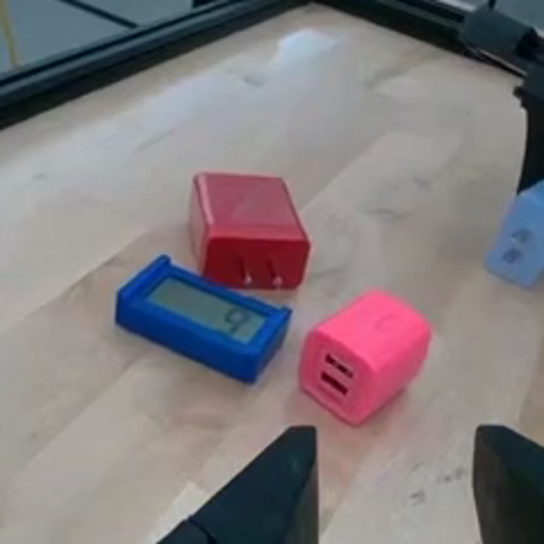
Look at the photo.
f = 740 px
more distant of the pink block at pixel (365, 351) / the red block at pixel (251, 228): The red block
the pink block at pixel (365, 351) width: 5.0 cm
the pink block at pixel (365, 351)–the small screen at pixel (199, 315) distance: 7.1 cm
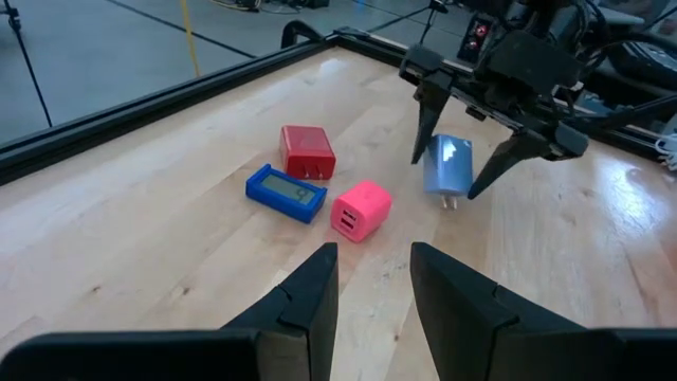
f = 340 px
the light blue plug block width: 4.7 cm
